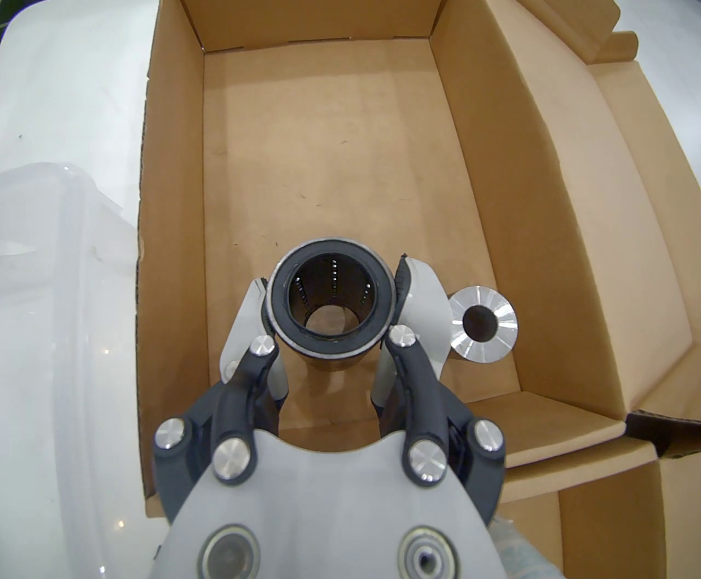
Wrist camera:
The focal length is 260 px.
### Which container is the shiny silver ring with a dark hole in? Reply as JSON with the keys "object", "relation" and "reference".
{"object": "shiny silver ring", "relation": "in", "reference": "cardboard box"}

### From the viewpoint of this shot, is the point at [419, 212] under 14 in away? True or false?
true

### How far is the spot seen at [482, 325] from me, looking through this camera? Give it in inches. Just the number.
5.3

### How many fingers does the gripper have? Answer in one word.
Two

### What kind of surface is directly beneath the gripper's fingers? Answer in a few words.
The bottom of a cardboard box

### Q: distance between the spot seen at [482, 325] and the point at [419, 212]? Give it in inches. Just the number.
3.8

